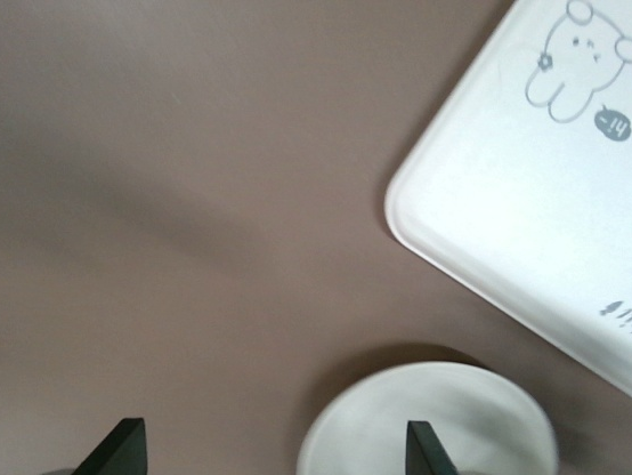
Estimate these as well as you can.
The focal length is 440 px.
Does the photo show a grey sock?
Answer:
no
